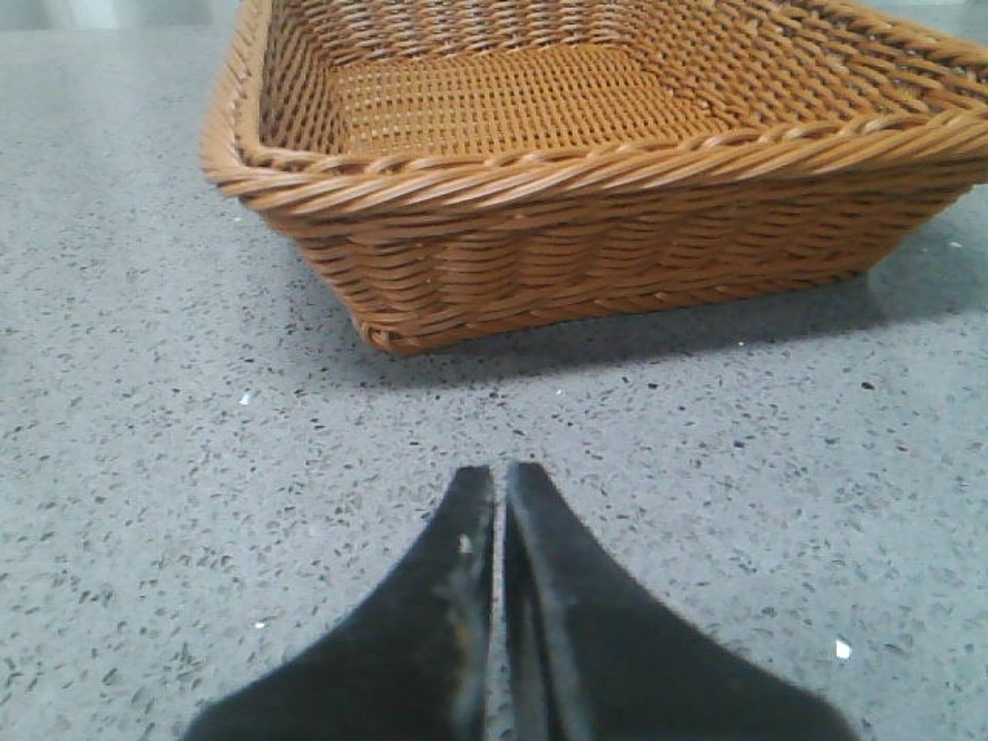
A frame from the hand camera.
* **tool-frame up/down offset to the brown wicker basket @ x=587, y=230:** 3.1 cm up
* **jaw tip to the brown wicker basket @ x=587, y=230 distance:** 9.7 cm
